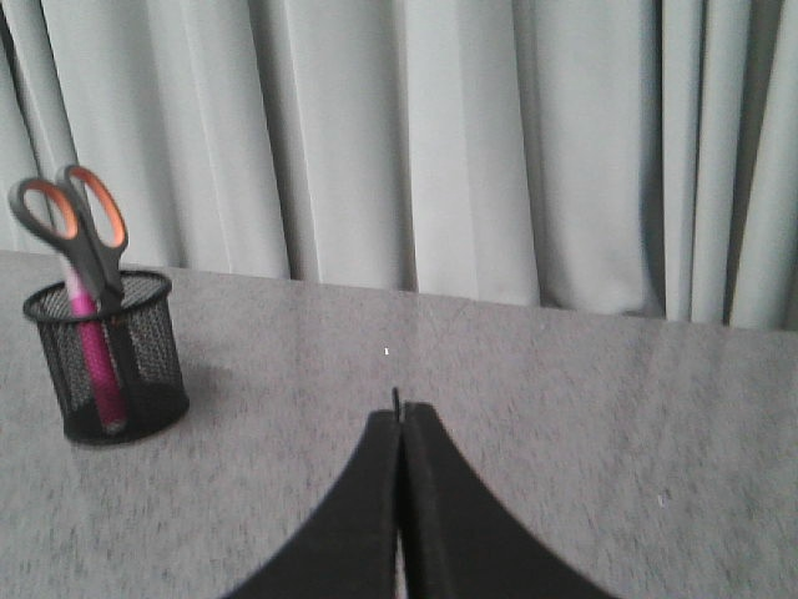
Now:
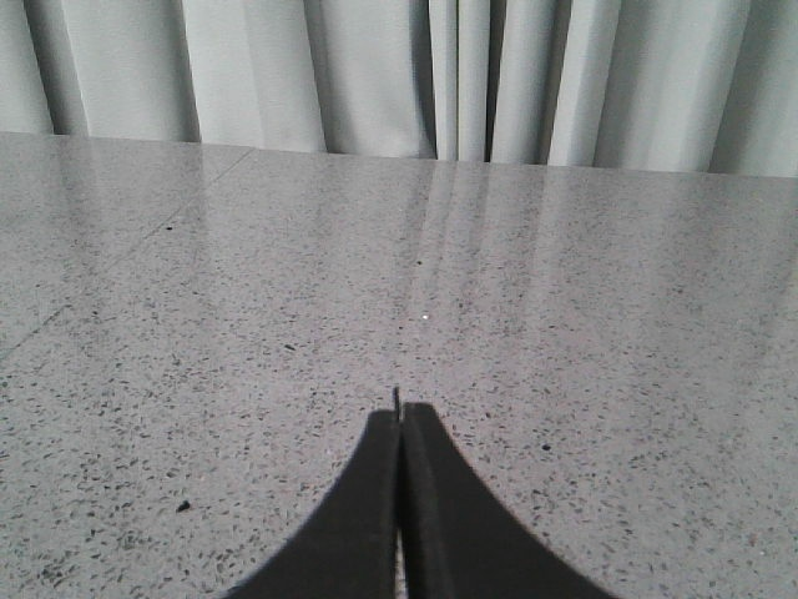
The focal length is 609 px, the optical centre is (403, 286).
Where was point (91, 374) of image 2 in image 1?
out of view
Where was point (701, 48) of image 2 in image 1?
out of view
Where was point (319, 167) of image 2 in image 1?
[537, 330]
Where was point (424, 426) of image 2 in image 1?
on the gripper
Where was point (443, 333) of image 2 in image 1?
out of view
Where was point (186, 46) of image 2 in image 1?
[410, 203]
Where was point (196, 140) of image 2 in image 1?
[414, 290]
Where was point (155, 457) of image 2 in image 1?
out of view
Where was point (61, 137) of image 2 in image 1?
[297, 284]
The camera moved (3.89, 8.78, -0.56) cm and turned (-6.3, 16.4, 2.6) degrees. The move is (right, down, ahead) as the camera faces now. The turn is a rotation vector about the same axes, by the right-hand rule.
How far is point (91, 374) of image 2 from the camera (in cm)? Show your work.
In image 1: out of view, so can't triangulate
Estimated depth ≈ 26.7 cm
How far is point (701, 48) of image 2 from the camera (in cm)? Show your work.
In image 1: out of view, so can't triangulate
Estimated depth ≈ 55.4 cm
